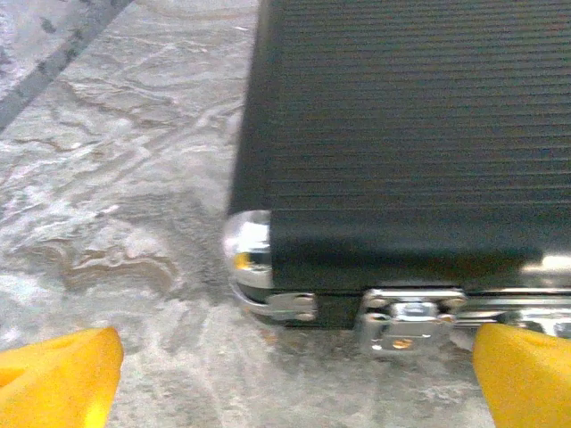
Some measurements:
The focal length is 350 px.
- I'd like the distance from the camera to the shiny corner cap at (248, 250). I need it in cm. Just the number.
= 9.0
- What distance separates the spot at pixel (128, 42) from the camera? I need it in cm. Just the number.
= 28.4
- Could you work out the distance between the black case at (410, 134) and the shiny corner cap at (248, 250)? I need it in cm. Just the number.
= 5.8
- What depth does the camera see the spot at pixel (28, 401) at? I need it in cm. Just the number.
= 6.3
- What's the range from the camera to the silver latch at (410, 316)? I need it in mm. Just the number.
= 96
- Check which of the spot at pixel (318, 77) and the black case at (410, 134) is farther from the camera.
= spot at pixel (318, 77)
